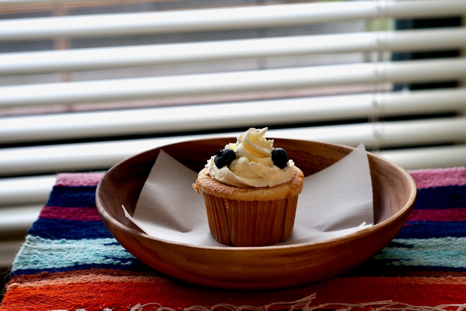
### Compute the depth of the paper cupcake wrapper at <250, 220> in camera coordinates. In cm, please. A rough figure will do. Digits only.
54

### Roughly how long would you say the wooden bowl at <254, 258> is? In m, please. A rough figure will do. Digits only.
0.19

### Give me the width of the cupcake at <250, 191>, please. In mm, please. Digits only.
79

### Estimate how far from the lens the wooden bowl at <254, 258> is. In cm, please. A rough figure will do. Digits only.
45

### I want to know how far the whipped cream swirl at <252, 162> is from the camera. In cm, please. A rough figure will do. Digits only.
54

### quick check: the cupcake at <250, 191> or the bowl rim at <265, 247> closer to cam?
bowl rim

